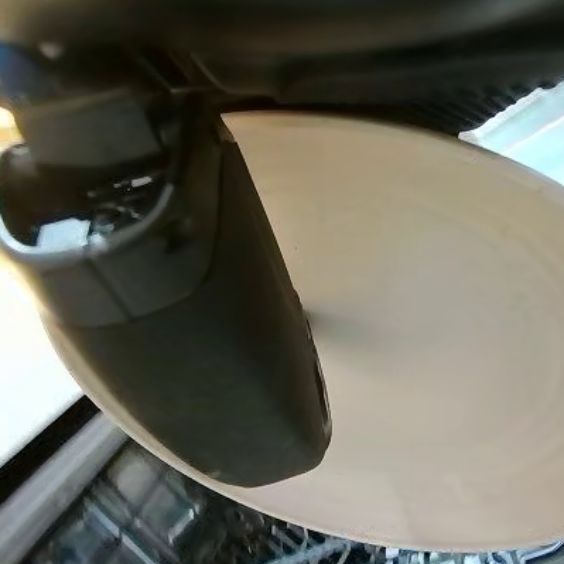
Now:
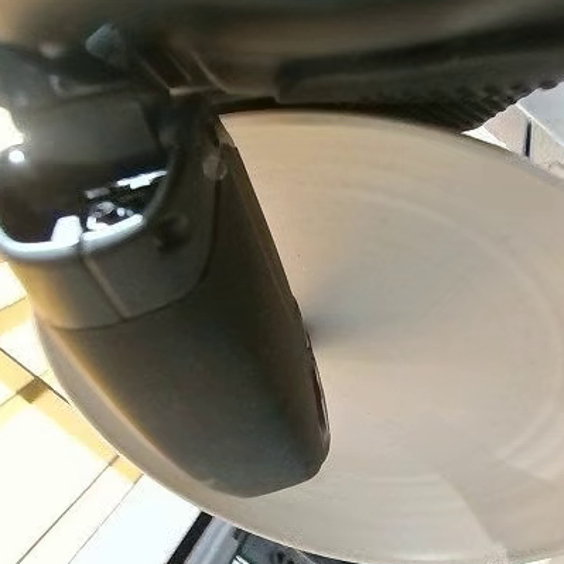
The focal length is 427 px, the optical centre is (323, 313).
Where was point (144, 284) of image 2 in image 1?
on the gripper
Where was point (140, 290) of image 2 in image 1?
on the gripper
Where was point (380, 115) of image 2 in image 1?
on the gripper
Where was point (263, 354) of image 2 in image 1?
on the gripper
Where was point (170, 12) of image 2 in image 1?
on the gripper
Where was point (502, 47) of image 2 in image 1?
on the gripper
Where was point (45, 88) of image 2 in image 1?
on the gripper
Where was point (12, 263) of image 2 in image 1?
on the gripper
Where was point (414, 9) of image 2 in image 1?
on the gripper
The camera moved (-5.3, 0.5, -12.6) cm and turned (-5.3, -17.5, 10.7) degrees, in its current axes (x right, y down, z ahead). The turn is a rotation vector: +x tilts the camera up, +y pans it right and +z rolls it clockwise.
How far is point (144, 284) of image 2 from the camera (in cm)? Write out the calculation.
In image 1: it moves with the camera, so can't triangulate
Depth ≈ 5.6 cm
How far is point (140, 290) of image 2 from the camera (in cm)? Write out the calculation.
In image 1: it moves with the camera, so can't triangulate
Depth ≈ 5.7 cm
